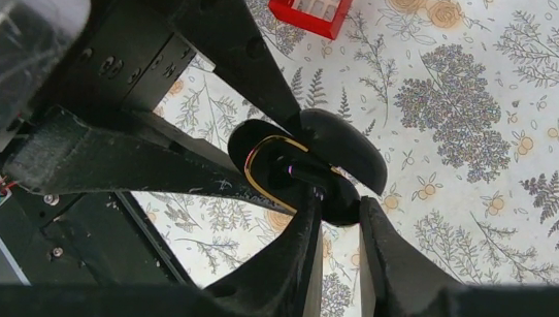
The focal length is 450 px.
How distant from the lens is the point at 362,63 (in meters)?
0.417

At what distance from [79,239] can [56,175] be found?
0.402 m

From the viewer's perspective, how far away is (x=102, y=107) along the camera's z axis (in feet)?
0.466

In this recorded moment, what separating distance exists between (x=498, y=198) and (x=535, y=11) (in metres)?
0.175

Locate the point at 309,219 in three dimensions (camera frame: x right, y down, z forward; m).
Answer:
(0.008, 0.016, 0.119)

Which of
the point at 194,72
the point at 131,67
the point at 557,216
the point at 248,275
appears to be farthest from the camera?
the point at 194,72

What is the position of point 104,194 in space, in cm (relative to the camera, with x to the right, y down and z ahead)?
(-17.3, 3.6, 47.9)

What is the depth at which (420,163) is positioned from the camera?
395 mm

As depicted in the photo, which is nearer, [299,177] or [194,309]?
[194,309]

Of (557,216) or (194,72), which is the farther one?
(194,72)

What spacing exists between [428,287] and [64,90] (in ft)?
0.314

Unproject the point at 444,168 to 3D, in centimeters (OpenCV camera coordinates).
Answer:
(15.0, 0.9, 38.9)

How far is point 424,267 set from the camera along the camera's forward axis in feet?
0.273

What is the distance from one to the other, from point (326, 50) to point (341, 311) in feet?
0.806

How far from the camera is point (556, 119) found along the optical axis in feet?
1.197

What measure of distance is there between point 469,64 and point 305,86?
155 mm

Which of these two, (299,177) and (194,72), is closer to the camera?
(299,177)

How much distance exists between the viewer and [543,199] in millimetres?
363

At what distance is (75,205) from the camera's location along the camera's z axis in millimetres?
486

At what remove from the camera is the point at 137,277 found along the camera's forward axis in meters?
0.461

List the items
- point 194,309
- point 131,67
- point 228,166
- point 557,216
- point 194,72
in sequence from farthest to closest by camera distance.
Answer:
1. point 194,72
2. point 557,216
3. point 228,166
4. point 131,67
5. point 194,309

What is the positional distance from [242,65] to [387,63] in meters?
0.293

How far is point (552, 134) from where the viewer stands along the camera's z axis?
36.5 centimetres
